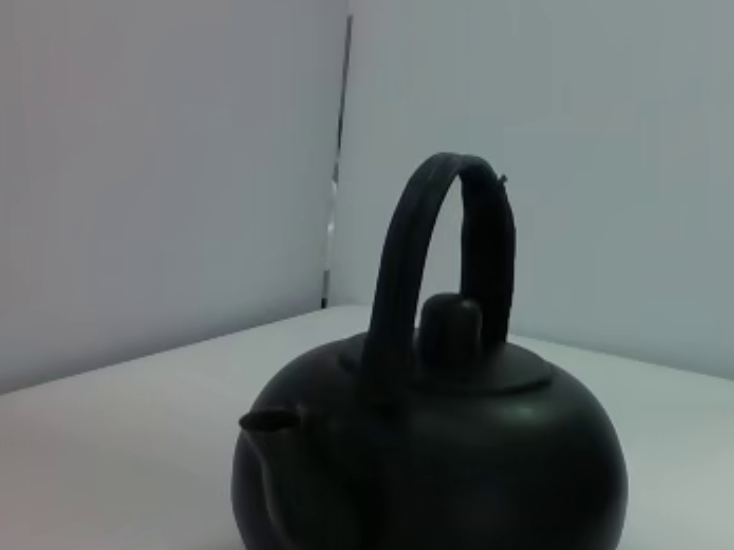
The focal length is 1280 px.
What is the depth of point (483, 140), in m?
0.888
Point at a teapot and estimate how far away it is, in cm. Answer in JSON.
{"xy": [430, 477], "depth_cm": 38.9}
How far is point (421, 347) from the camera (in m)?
0.422
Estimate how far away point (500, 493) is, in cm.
39.5
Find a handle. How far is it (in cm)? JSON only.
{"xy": [487, 229], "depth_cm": 44.9}
